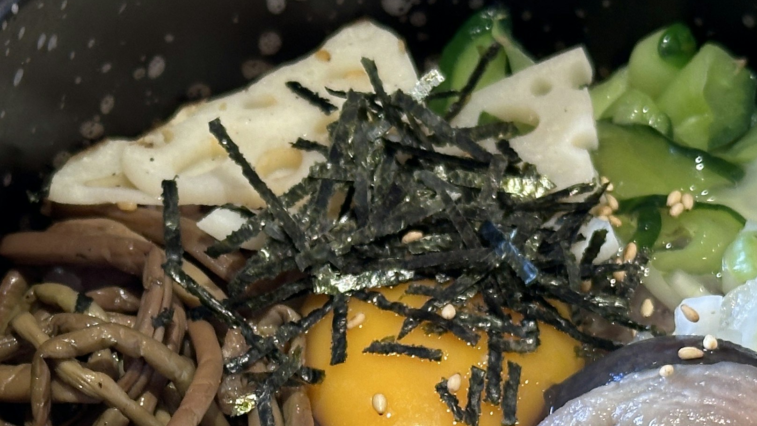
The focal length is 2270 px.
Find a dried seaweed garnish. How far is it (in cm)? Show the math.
Position in the image: (411, 240)
Edge pixels: (166, 237), (644, 262)
Apparent size = √((644 − 166)² + (262 − 237)²) = 479 px
Real size ≈ 7.1 cm
Distance from the camera = focal length × real size / apparent size = 2270 × 7.1 / 479 = 33.6 cm
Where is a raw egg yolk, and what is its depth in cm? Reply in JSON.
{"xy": [416, 418], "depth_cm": 32.8}
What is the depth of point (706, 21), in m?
0.36
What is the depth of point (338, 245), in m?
0.34
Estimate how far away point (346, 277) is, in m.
0.34
